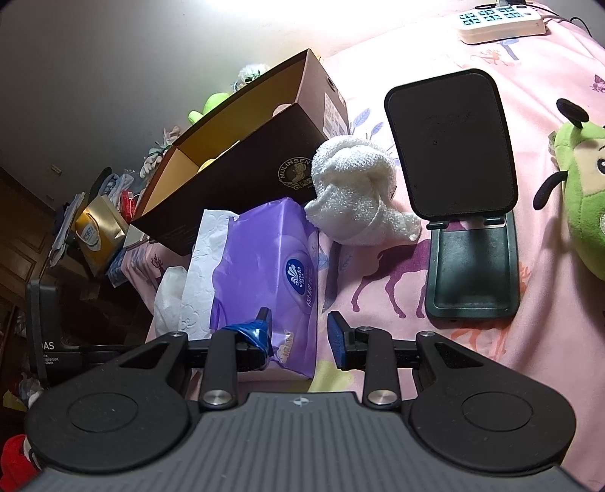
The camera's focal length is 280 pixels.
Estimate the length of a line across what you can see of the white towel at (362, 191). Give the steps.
Physical size: about 8.6 cm
Edges: (362, 138), (362, 245)
Size in the image = 245 - 138 = 107 px
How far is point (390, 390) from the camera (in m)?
0.059
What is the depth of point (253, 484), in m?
0.033
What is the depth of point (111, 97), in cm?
76.3
